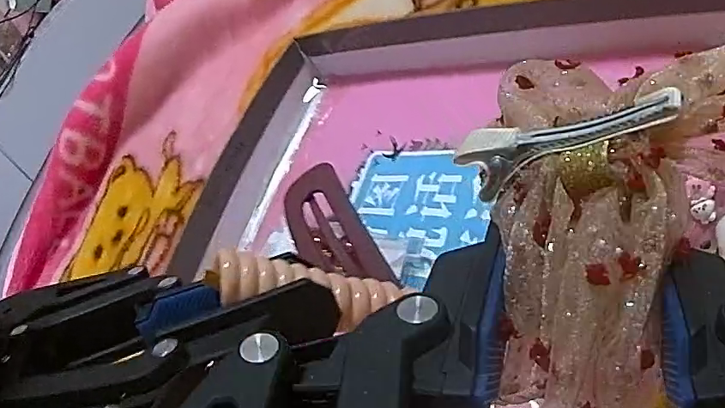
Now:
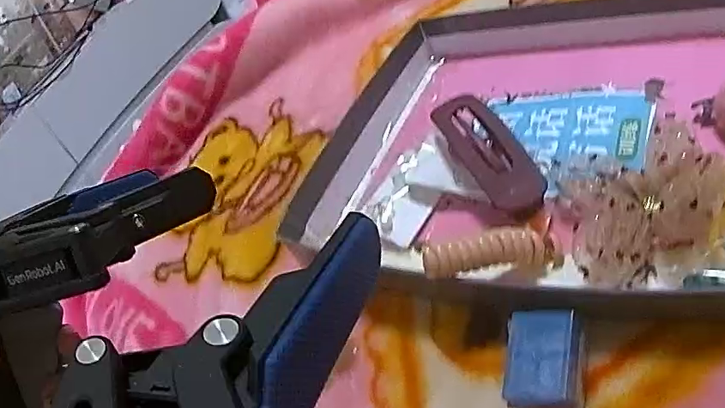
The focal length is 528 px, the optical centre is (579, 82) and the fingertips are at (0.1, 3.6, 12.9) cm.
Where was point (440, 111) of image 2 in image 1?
[296, 188]
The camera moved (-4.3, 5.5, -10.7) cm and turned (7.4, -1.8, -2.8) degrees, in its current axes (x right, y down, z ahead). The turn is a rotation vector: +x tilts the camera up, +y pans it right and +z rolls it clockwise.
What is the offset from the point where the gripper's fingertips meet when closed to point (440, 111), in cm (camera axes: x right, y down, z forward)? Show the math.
Same point in image 1: (296, 188)
Lens distortion: too large to triangulate
Depth ≈ 32.3 cm
Right of the camera ≈ -8.7 cm
Down from the camera ≈ 1.8 cm
From the fingertips = (right, down, depth) − fingertips = (-8.7, 1.8, 32.3) − (0.1, 3.6, 12.9) = (-8.8, -1.8, 19.4) cm
Would closing now pinch that exact spot? no
